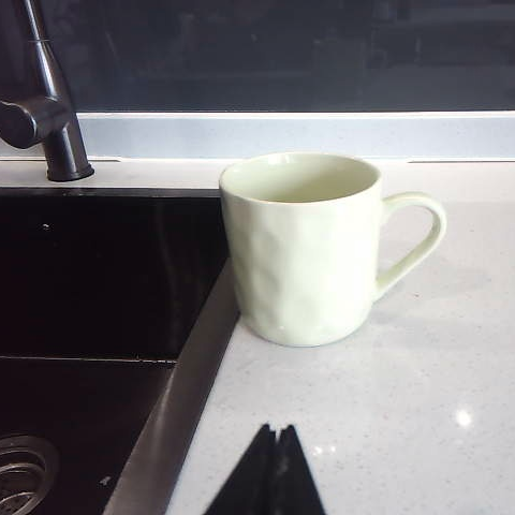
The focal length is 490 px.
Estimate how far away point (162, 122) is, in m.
0.589
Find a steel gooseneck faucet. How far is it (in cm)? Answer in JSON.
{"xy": [41, 97], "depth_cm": 50.7}
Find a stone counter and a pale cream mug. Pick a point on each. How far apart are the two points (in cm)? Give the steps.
Stone counter: at (491, 366), depth: about 26.4 cm
Pale cream mug: at (299, 252), depth: about 24.2 cm
Gap in the image plane: about 11.9 cm
Depth gap = 26.4 - 24.2 = 2.2 cm
Distance = sqrt(gap in the image plane^2 + depth gap^2) = sqrt(11.9^2 + 2.2^2) = 12.1 cm
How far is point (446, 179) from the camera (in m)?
0.535
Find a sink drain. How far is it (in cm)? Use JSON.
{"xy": [9, 472], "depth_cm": 21.9}
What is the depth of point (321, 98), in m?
0.585
